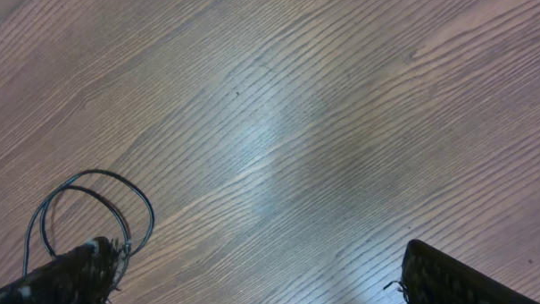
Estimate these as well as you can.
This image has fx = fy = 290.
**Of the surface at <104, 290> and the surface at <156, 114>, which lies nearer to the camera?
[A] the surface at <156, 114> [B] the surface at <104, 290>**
B

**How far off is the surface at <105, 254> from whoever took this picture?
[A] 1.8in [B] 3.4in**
B

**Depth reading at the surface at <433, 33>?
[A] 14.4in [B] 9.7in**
A

